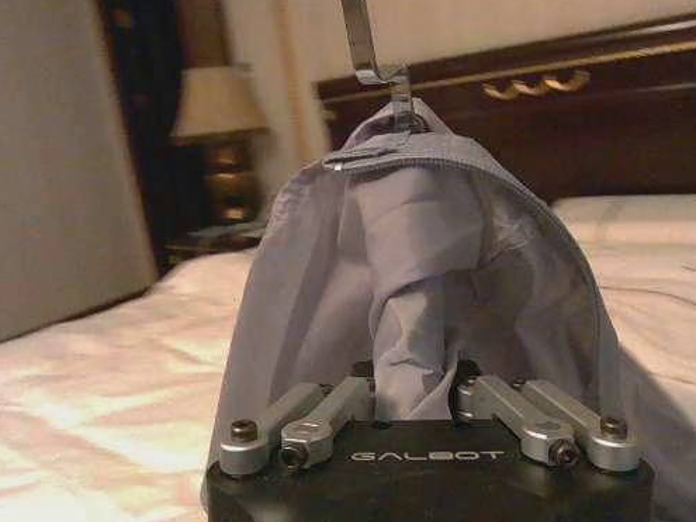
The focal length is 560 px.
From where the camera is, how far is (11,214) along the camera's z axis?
126.50 inches

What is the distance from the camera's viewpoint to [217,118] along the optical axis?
250.4 cm

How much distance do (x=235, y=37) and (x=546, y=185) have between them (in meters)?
1.729

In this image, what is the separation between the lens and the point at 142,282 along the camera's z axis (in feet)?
12.648

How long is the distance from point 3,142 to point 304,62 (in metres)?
1.846

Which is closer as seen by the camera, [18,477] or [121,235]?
[18,477]

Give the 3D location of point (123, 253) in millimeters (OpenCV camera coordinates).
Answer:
(-1479, -49, 3739)

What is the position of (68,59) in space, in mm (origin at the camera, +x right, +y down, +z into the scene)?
(-1683, -1214, 3387)

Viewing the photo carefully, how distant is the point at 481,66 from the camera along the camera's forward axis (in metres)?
1.946

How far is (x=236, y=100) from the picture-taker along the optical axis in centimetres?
255.0

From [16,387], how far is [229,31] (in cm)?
214.4

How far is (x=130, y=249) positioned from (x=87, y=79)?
1.101 meters

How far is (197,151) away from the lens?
3.546 metres

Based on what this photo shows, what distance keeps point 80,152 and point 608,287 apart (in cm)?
333.6

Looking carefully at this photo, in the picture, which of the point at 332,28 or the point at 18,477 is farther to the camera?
the point at 332,28

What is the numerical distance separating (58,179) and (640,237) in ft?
10.602

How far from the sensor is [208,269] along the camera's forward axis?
5.594 feet

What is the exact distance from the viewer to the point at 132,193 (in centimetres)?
370.4

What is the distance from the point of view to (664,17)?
1595 millimetres

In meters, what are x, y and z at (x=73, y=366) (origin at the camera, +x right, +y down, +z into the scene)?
(-0.577, 0.222, 1.206)

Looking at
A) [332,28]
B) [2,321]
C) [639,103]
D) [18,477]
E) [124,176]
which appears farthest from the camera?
[124,176]

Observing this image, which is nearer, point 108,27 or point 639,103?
point 639,103

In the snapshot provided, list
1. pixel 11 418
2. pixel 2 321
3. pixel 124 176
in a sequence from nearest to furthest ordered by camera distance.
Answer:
pixel 11 418 → pixel 2 321 → pixel 124 176
